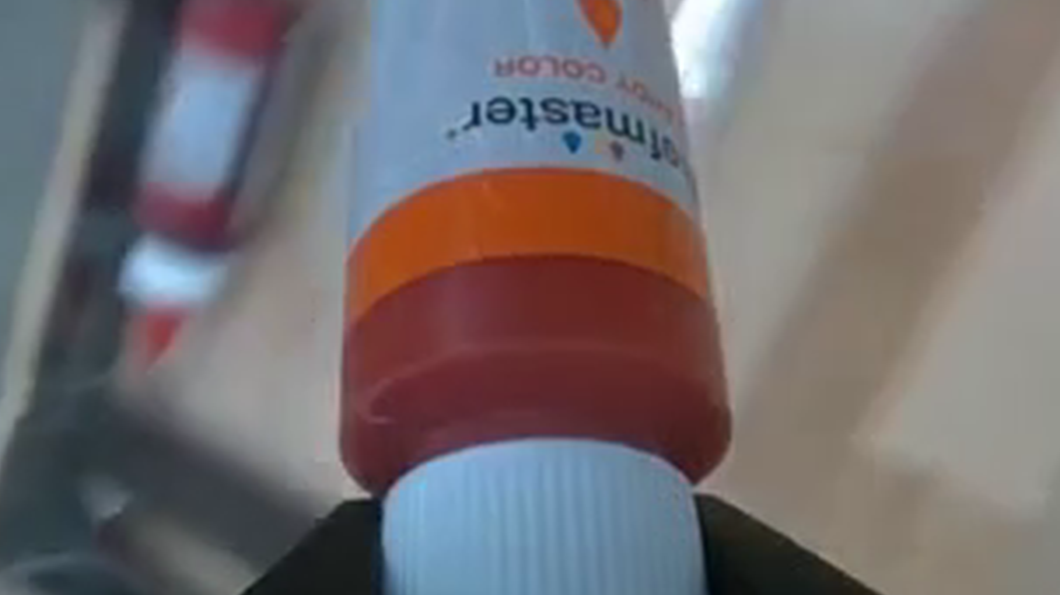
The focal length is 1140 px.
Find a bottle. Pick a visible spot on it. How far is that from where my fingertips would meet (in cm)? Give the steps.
Where the fingertips would meet: at (539, 546), depth ≈ 11.0 cm
Bottle: at (533, 348), depth ≈ 9.1 cm
Forward = object depth - fingertip depth = 9.1 - 11.0 = -1.9 cm
Right of the fingertips ≈ -0.2 cm
Down from the fingertips ≈ -1.9 cm
Distance = √(forward² + right² + down²) = √((-1.9)² + (-0.2)² + (-1.9)²) = 2.7 cm
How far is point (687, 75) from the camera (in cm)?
29.7
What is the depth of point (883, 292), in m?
0.288
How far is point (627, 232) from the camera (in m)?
0.099
